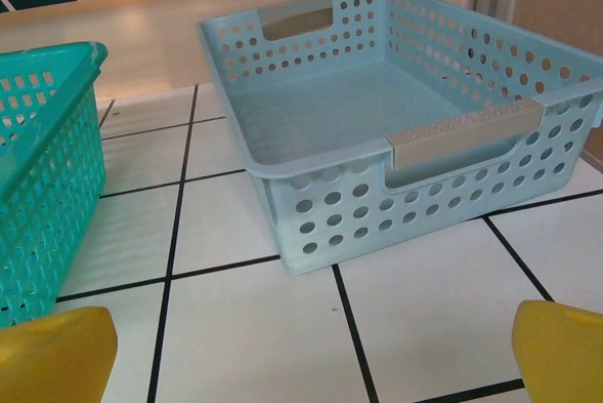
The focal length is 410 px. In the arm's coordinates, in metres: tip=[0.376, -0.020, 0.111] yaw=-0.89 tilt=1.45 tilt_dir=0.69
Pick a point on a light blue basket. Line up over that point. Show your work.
Light blue basket: pixel (354, 203)
Going straight down, the gripper lands: below the image
Error right in the image ≈ 0.020 m
Error up in the image ≈ 0.107 m
Image right, in the arm's axes = (cos(yaw), sin(yaw)) = (cos(-0.89), sin(-0.89)) = (0.629, -0.777)
Image up, in the arm's axes = (-sin(yaw), cos(yaw)) = (0.777, 0.629)
Move = error right * image right + error up * image up = 0.020 * (0.629, -0.777) + 0.107 * (0.777, 0.629) = (0.096, 0.052) m
Goal = tip + move = (0.376, -0.020) + (0.096, 0.052) = (0.472, 0.032) m
Distance to move = sqrt(0.096^2 + 0.052^2) = 0.109 m
Already lined up (within 0.02 m)? 0.109 >= 0.02, so no
